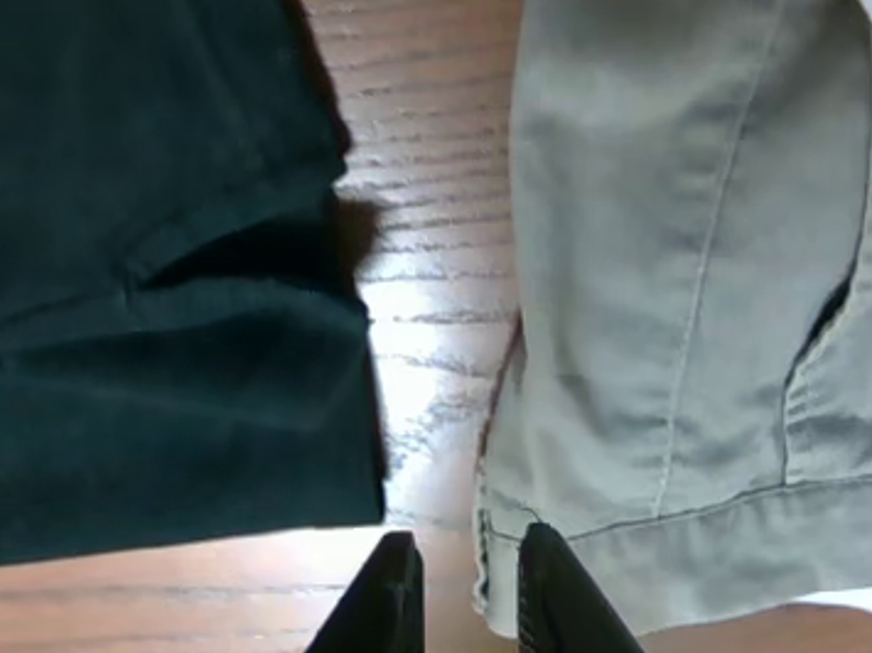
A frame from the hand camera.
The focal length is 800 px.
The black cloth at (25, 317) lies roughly 0.140 metres from the fingertips.
